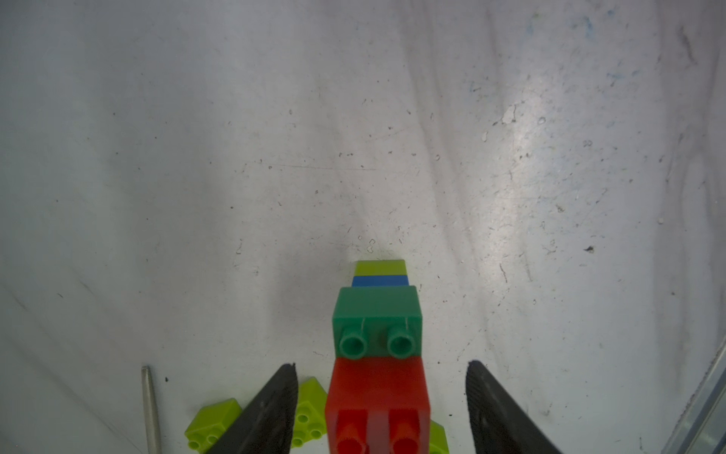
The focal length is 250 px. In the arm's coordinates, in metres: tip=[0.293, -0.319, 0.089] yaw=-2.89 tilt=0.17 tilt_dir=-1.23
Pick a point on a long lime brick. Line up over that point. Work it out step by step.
Long lime brick: at (366, 267)
Spot straight below the gripper: (376, 372)
Gap right in the picture ≈ -0.006 m
Gap up in the picture ≈ 0.010 m
Picture right, in the arm's axes = (cos(yaw), sin(yaw)) = (cos(-2.89), sin(-2.89)) = (-0.969, -0.249)
Picture up, in the arm's axes = (-sin(yaw), cos(yaw)) = (0.249, -0.969)
Move = gap right × picture right + gap up × picture up = -0.006 × (-0.969, -0.249) + 0.010 × (0.249, -0.969) = (0.008, -0.008) m
Goal = tip + move = (0.293, -0.319) + (0.008, -0.008) = (0.301, -0.327) m
Length of the move = √(0.008² + (-0.008)²) = 0.011 m
Lined up before the move (within 0.02 m)? 0.011 < 0.02, so yes
